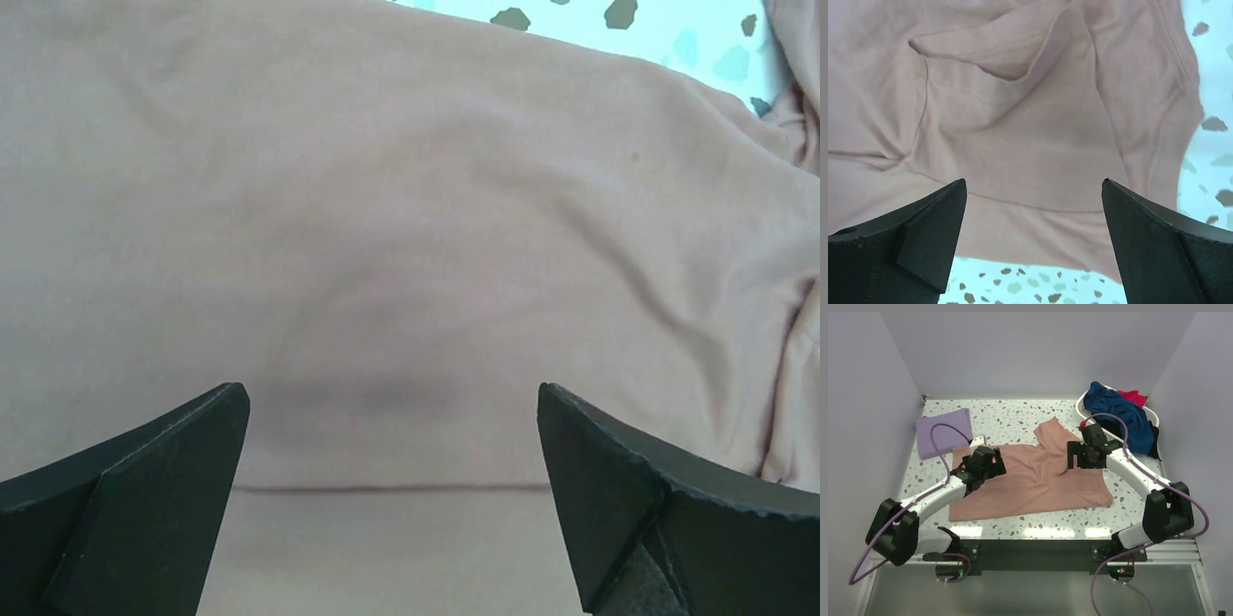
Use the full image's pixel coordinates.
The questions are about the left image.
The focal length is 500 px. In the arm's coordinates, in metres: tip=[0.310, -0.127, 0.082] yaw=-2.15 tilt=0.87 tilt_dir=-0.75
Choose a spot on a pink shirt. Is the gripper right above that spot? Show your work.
Pink shirt: pixel (410, 231)
Going straight down, the gripper lands at: (365, 370)
Error right in the picture: about 0.019 m
Error up in the picture: about 0.060 m
Picture right, in the arm's axes = (cos(yaw), sin(yaw)) = (cos(-2.15), sin(-2.15)) = (-0.547, -0.837)
Picture up, in the arm's axes = (-sin(yaw), cos(yaw)) = (0.837, -0.547)
Move = error right * picture right + error up * picture up = 0.019 * (-0.547, -0.837) + 0.060 * (0.837, -0.547) = (0.040, -0.049) m
Goal = tip + move = (0.310, -0.127) + (0.040, -0.049) = (0.350, -0.176) m
Length of the move = sqrt(0.040^2 + (-0.049)^2) = 0.063 m
Lined up (within 0.02 m)? 0.063 >= 0.02, so no
